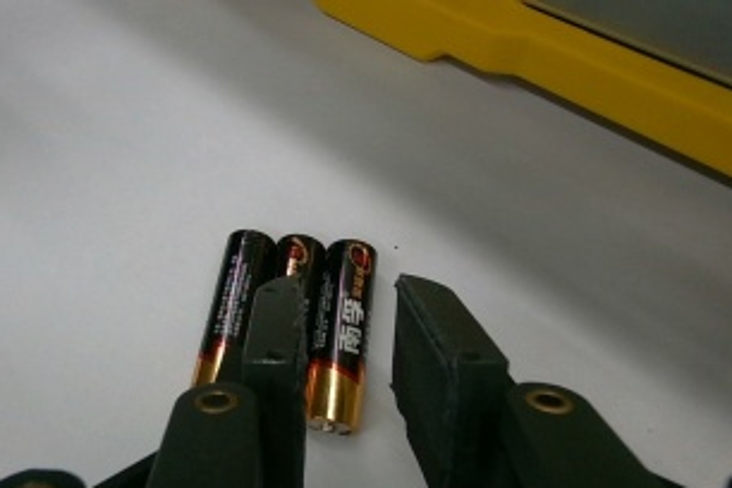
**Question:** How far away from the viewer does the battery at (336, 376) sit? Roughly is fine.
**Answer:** 5 in

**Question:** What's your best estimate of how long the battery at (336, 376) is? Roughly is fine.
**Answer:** 2 in

